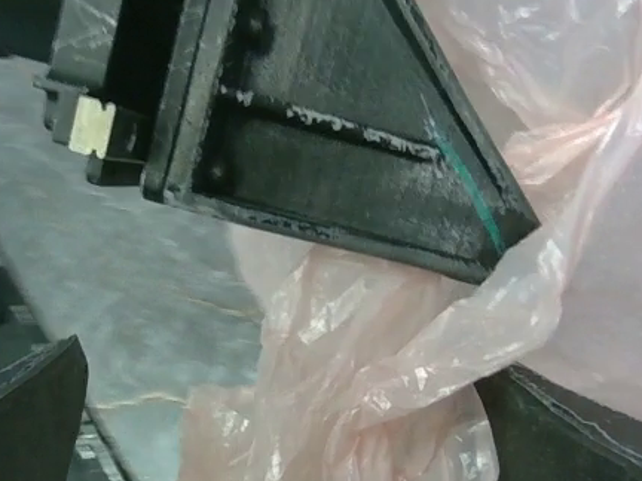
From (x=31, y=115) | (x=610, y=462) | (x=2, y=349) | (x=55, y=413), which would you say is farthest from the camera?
(x=31, y=115)

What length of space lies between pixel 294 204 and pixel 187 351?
260 mm

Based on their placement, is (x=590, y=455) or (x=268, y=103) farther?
(x=268, y=103)

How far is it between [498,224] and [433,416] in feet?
0.135

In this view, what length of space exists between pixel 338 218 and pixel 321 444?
0.046 m

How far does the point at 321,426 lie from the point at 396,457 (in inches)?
0.61

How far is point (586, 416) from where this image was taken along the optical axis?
0.097m

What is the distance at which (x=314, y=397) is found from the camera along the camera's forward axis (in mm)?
128

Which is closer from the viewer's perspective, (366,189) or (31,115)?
(366,189)

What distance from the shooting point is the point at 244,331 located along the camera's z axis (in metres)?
0.374

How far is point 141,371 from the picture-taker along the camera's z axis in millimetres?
374

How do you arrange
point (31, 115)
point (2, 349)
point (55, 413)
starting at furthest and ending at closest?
1. point (31, 115)
2. point (2, 349)
3. point (55, 413)

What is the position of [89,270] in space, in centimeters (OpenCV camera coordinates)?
(-15.3, 2.0, 41.3)

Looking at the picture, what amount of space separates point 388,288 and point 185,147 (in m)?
0.051

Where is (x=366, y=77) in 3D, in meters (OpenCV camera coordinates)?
(0.009, -0.033, 0.132)

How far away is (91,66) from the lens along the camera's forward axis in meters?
0.114

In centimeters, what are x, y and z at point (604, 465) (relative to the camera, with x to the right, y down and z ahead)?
(3.5, 2.8, 8.1)

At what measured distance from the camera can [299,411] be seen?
127 mm

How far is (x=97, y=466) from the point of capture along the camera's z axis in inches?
13.80

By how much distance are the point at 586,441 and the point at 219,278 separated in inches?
12.70

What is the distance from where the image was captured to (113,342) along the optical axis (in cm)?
38.6

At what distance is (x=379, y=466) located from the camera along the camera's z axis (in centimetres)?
12.1
